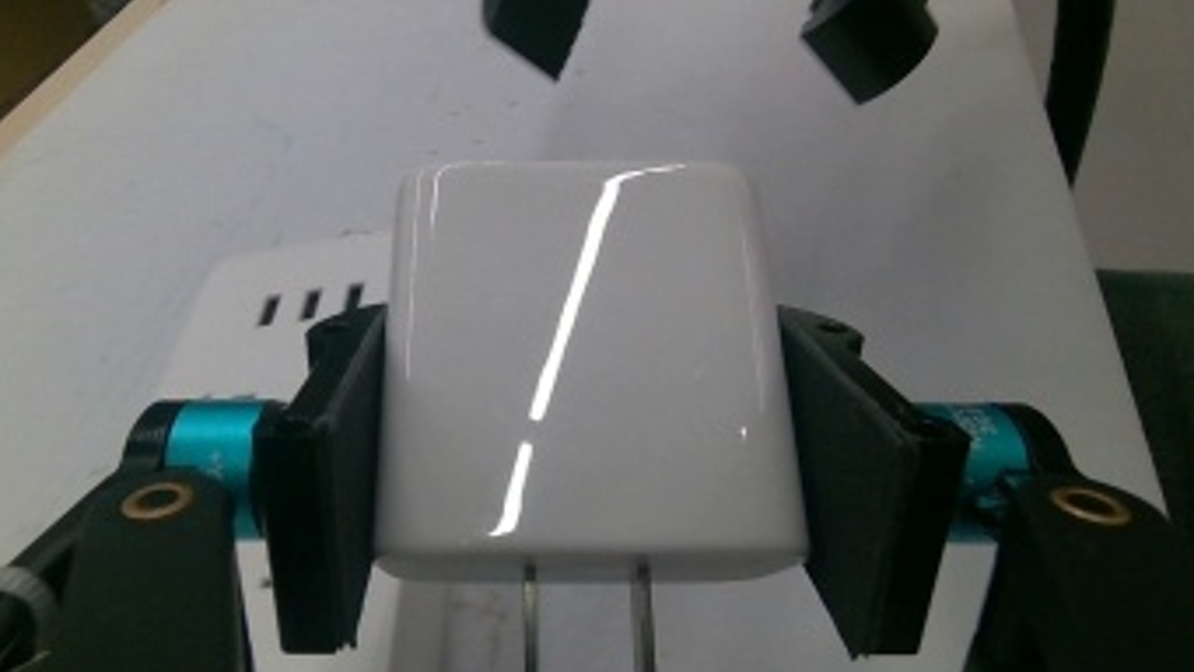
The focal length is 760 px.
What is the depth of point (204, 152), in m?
0.375
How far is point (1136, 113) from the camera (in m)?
0.989
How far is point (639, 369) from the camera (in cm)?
8.9
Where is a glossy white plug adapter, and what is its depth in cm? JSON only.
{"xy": [586, 463], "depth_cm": 8.5}
